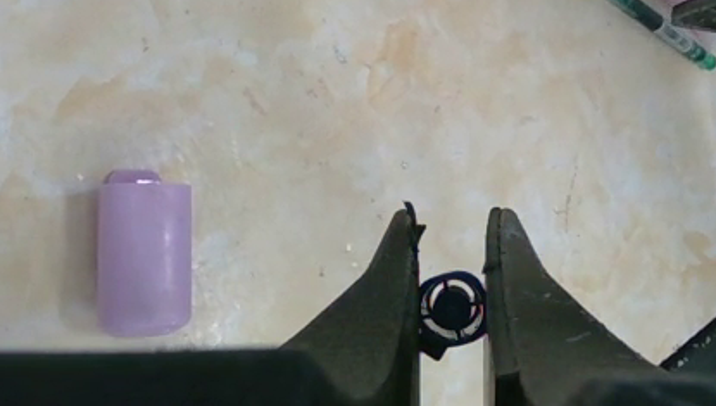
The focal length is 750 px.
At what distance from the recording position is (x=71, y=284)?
212 millimetres

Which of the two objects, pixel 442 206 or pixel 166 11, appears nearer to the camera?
pixel 166 11

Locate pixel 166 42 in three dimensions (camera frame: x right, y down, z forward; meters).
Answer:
(-0.057, -0.049, 0.230)

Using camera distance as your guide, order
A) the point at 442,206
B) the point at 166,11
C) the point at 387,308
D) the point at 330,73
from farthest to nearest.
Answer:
the point at 442,206
the point at 330,73
the point at 166,11
the point at 387,308

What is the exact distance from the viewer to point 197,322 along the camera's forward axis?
0.757ft

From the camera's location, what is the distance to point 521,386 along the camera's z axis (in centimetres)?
6.9

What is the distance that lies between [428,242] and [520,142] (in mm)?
68

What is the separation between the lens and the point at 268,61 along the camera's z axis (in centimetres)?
25.0

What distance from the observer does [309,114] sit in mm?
257

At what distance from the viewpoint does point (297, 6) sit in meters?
0.257

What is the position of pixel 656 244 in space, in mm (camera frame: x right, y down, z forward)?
(153, 22, 370)

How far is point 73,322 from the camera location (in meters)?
0.211

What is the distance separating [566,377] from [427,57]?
0.230 meters

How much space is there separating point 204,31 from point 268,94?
0.092 feet

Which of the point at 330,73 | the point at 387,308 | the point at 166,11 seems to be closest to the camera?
the point at 387,308

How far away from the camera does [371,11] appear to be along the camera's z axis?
27.5 centimetres

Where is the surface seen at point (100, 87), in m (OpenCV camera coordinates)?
(-0.071, -0.033, 0.219)

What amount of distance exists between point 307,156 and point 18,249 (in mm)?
91

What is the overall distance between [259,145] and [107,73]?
51 mm

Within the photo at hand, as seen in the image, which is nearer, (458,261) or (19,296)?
(19,296)

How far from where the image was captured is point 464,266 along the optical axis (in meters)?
0.293

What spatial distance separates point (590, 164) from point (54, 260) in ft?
0.770

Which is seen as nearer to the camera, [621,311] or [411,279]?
[411,279]
